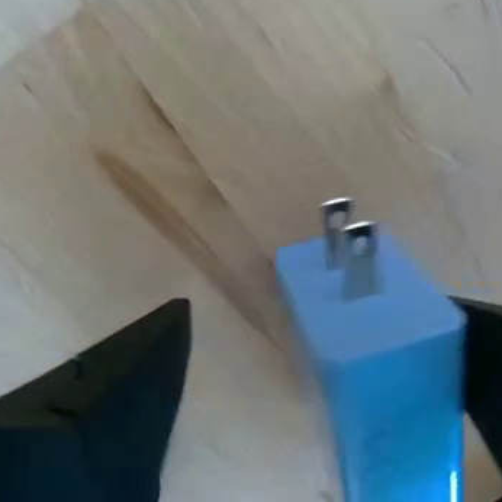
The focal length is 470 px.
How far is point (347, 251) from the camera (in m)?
0.101
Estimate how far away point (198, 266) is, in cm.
11.7
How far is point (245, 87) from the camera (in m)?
0.102
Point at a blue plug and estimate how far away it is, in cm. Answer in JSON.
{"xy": [376, 341], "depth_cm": 7.9}
